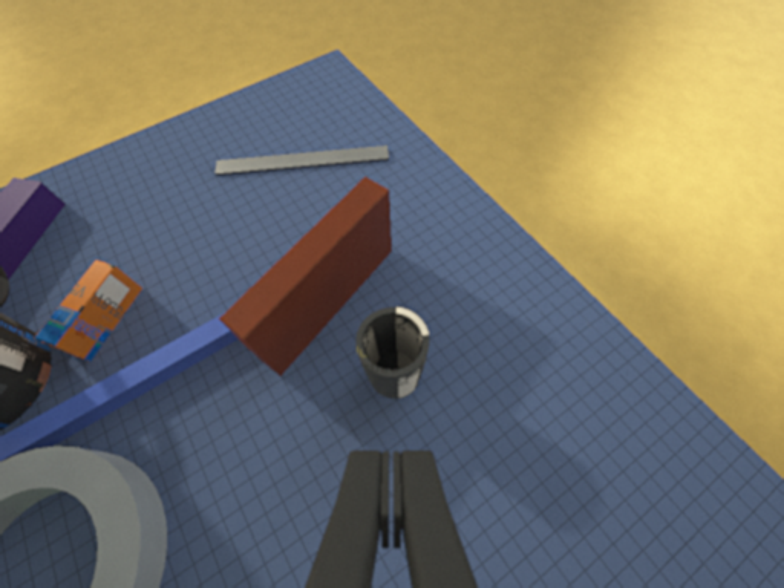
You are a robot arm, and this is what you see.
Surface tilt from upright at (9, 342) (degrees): 3
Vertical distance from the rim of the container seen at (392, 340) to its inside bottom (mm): 54
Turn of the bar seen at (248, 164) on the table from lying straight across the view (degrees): 6
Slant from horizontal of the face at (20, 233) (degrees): 90
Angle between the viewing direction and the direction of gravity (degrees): 28
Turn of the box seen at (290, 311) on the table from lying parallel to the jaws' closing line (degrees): 53
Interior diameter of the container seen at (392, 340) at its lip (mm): 30
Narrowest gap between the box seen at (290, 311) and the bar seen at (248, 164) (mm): 78
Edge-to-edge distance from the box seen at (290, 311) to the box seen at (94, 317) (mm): 103
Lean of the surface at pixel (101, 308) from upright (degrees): 0
